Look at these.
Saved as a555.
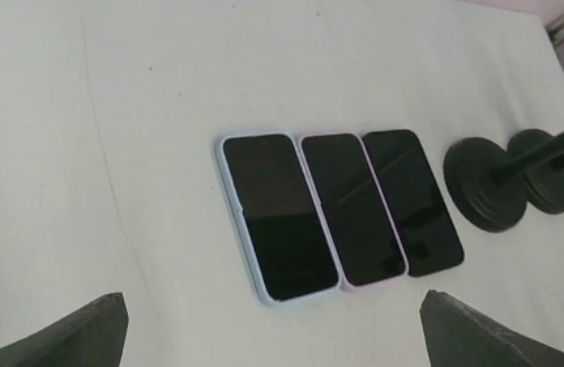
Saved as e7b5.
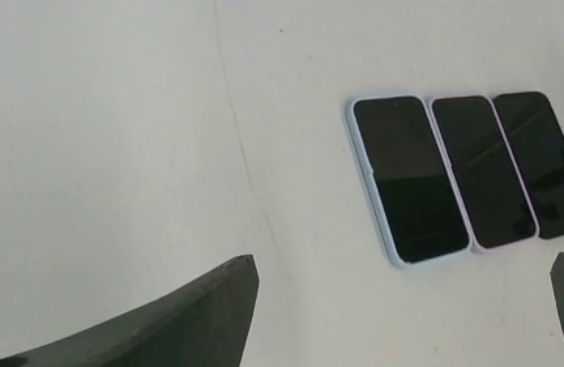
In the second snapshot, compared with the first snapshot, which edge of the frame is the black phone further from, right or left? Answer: left
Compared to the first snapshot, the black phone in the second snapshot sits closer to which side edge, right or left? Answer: right
